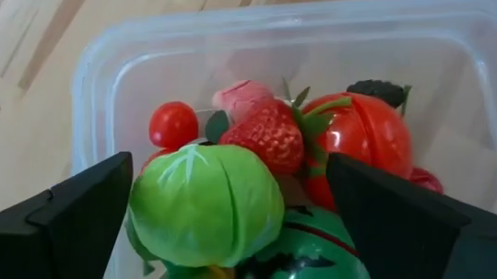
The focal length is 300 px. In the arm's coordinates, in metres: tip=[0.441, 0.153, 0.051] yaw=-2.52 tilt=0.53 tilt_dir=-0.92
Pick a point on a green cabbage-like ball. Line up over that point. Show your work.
Green cabbage-like ball: at (206, 199)
Where the gripper would land: (237, 168)
Error right in the picture ≈ -0.011 m
Error up in the picture ≈ -0.010 m
Picture right, in the arm's axes = (cos(yaw), sin(yaw)) = (cos(-2.52), sin(-2.52)) = (-0.813, -0.582)
Picture up, in the arm's axes = (-sin(yaw), cos(yaw)) = (0.582, -0.813)
Move = error right · picture right + error up · picture up = -0.011 · (-0.813, -0.582) + (-0.010) · (0.582, -0.813) = (0.003, 0.015) m
Goal = tip + move = (0.441, 0.153) + (0.003, 0.015) = (0.444, 0.168) m
Distance to move = √(0.003² + 0.015²) = 0.015 m
Already lined up (within 0.02 m)? 0.015 < 0.02, so yes
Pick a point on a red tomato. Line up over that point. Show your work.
Red tomato: at (173, 131)
Where the gripper would land: (237, 168)
Error right in the picture ≈ -0.028 m
Error up in the picture ≈ 0.018 m
Picture right, in the arm's axes = (cos(yaw), sin(yaw)) = (cos(-2.52), sin(-2.52)) = (-0.813, -0.582)
Picture up, in the arm's axes = (-sin(yaw), cos(yaw)) = (0.582, -0.813)
Move = error right · picture right + error up · picture up = -0.028 · (-0.813, -0.582) + 0.018 · (0.582, -0.813) = (0.033, 0.002) m
Goal = tip + move = (0.441, 0.153) + (0.033, 0.002) = (0.474, 0.155) m
Distance to move = √(0.033² + 0.002²) = 0.033 m
Already lined up (within 0.02 m)? 0.033 ≥ 0.02, so no
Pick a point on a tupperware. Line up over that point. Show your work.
Tupperware: at (421, 42)
Where the gripper would land: (237, 168)
Error right in the picture ≈ 0.115 m
Error up in the picture ≈ 0.074 m
Picture right, in the arm's axes = (cos(yaw), sin(yaw)) = (cos(-2.52), sin(-2.52)) = (-0.813, -0.582)
Picture up, in the arm's axes = (-sin(yaw), cos(yaw)) = (0.582, -0.813)
Move = error right · picture right + error up · picture up = 0.115 · (-0.813, -0.582) + 0.074 · (0.582, -0.813) = (-0.050, -0.127) m
Goal = tip + move = (0.441, 0.153) + (-0.050, -0.127) = (0.391, 0.026) m
Distance to move = √((-0.050)² + (-0.127)²) = 0.136 m
Already lined up (within 0.02 m)? 0.136 ≥ 0.02, so no
